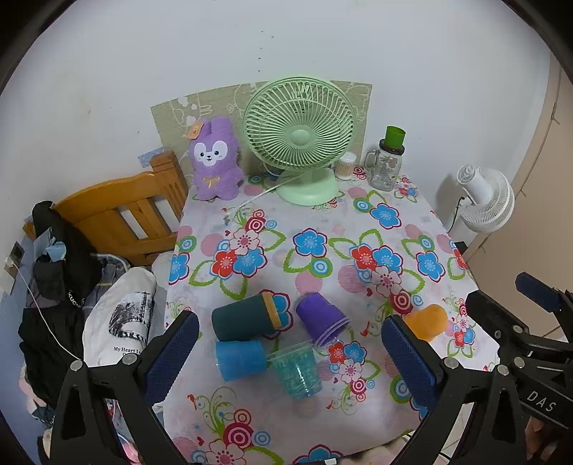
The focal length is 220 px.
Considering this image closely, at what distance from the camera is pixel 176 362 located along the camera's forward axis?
8.0cm

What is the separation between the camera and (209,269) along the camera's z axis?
0.460m

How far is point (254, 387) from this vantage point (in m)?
0.317

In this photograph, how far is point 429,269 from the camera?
1.436ft

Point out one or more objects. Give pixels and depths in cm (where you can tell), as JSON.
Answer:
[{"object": "blue cup", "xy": [241, 360], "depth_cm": 29.4}, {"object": "dark teal cup", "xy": [242, 320], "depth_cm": 33.9}, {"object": "floral table", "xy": [412, 221], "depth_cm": 52.7}, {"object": "clear teal cup", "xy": [297, 370]}, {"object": "purple cup", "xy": [321, 322], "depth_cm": 32.3}]

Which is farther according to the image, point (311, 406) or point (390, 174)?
point (390, 174)

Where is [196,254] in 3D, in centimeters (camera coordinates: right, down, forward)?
(-21.6, 1.1, 48.5)

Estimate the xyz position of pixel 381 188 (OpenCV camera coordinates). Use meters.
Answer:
(0.277, -0.183, 0.598)

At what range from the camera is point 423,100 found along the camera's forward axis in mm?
489

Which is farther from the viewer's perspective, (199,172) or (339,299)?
(199,172)

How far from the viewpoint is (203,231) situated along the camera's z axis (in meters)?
0.525

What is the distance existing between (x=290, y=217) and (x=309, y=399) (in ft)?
1.337

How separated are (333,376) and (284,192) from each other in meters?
0.462

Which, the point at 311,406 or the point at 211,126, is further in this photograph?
the point at 211,126

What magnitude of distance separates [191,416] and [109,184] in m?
0.695

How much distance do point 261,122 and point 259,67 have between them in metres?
0.226

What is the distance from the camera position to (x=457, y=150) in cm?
64.7

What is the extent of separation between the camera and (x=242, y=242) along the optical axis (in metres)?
0.502
